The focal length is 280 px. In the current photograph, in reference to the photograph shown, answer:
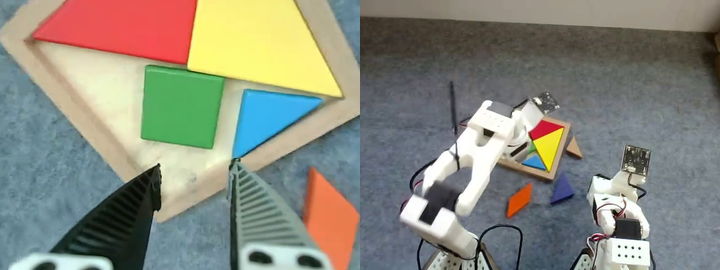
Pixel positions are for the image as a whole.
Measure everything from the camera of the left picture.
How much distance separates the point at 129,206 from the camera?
3.98 inches

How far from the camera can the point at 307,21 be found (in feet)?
0.368

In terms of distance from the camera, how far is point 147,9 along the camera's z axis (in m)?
0.114

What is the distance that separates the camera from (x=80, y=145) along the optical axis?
0.151m

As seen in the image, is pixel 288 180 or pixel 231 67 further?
pixel 288 180

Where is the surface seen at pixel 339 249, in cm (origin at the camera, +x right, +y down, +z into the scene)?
(8.6, 6.2, 15.3)

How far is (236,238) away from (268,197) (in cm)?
2.3

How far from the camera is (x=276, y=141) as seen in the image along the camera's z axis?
0.438ft

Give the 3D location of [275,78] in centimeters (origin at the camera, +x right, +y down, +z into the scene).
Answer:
(4.1, -2.4, 12.1)

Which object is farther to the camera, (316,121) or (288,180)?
(288,180)

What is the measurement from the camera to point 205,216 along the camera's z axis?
0.163 m

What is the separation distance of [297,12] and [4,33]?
0.409 ft

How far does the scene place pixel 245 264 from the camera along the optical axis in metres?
0.071

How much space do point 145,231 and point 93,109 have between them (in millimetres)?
65

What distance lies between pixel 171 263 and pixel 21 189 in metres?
0.101

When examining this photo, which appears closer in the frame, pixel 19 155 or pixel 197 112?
pixel 197 112

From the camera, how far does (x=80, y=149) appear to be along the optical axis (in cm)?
15.2

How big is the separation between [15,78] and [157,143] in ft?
0.254

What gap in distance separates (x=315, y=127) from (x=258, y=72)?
0.037 metres

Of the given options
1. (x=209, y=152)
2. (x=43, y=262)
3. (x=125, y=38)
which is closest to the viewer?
(x=43, y=262)

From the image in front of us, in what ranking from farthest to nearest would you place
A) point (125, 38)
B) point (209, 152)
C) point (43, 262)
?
point (209, 152)
point (125, 38)
point (43, 262)

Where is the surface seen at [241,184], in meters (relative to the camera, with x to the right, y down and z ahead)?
(0.024, 0.019, 0.109)

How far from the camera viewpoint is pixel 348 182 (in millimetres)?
148
